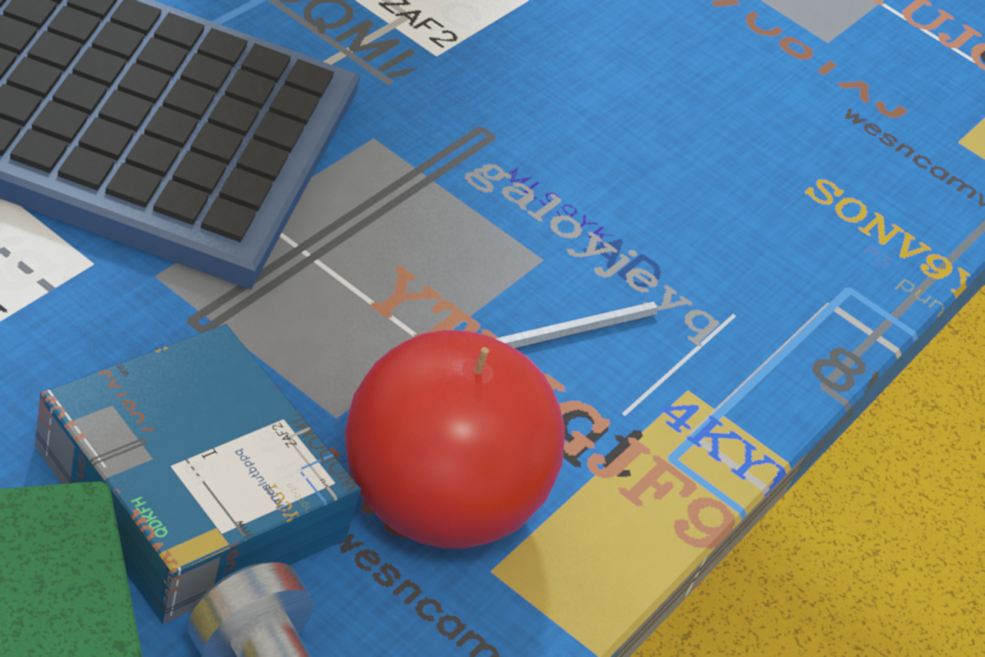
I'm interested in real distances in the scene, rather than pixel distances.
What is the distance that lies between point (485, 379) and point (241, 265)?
0.133 meters

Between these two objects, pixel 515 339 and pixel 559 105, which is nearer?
pixel 515 339

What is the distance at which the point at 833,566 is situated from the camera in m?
1.832

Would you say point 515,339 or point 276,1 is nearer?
point 515,339

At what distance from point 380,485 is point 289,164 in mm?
179

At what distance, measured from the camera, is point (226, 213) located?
72.4 cm

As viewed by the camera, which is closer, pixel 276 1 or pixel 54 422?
pixel 54 422

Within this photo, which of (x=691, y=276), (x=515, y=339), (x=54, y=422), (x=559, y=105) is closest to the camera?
(x=54, y=422)

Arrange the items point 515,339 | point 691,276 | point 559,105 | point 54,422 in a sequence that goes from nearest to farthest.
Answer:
point 54,422 → point 515,339 → point 691,276 → point 559,105

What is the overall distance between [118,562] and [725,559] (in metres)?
1.280

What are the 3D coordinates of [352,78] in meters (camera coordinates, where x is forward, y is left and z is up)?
(0.802, 0.058, 0.104)

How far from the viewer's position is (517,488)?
62.3 cm

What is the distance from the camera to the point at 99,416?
627 millimetres

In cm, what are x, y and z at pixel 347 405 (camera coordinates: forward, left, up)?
(69.5, 5.2, -2.8)

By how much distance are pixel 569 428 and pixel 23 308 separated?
7.97 inches

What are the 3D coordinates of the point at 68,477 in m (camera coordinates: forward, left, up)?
(0.634, 0.139, -0.049)

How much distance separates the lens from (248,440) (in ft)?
2.084

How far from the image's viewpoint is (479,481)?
2.023 ft

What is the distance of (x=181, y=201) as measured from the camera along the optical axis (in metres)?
0.723

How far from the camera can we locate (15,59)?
0.759m

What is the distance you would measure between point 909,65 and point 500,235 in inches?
10.44

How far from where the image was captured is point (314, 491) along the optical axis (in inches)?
24.68

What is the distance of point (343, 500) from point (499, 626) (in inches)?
2.67
